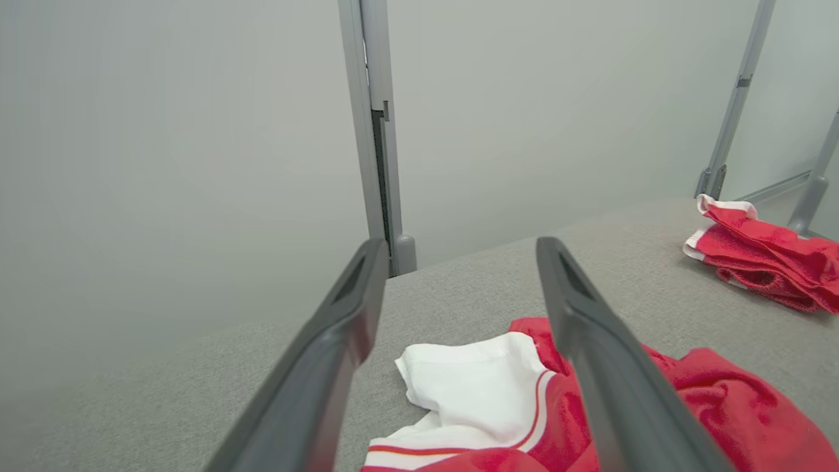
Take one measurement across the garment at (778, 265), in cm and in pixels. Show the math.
Physical span ≈ 7.3 cm
Opposite edges: (767, 296), (791, 231)
Apparent span = √((791 - 767)² + (296 - 231)²) = 69 px
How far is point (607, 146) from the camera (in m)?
0.91
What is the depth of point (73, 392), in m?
0.29
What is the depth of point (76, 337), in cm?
53.4
